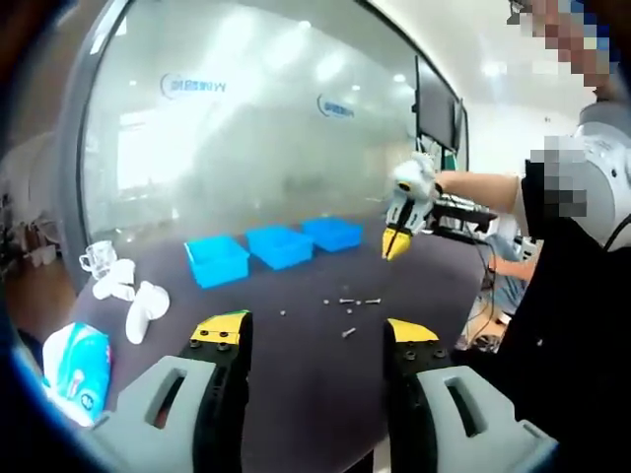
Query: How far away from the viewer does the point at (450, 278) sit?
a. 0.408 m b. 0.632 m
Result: a
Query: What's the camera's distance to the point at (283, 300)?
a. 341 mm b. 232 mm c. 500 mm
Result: a
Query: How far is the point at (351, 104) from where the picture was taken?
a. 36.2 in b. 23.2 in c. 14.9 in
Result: a
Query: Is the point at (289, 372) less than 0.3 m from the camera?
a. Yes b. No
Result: a
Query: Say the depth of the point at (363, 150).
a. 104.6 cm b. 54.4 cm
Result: a
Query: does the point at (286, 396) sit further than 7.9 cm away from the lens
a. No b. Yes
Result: b
